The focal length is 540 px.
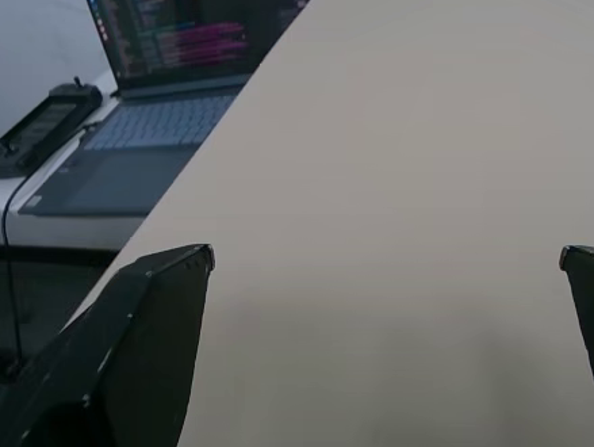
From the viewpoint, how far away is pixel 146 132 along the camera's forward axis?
802mm

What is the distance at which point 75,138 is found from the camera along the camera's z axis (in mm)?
857

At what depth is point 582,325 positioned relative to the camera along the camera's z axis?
95 millimetres

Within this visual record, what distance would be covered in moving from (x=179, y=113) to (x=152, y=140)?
0.207 ft

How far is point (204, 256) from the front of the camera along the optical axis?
10.5 centimetres

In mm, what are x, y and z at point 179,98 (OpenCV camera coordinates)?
(-181, -194, 846)

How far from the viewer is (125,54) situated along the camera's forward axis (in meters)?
0.871

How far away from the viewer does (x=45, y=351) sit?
6.8cm

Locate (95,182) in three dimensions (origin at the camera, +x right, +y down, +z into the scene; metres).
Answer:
(-0.271, -0.056, 0.748)

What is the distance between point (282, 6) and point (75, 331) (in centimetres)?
76.8

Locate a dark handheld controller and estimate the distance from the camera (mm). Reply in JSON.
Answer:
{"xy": [42, 129], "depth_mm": 843}

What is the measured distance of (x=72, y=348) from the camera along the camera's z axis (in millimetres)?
66

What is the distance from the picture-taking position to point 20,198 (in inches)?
31.09
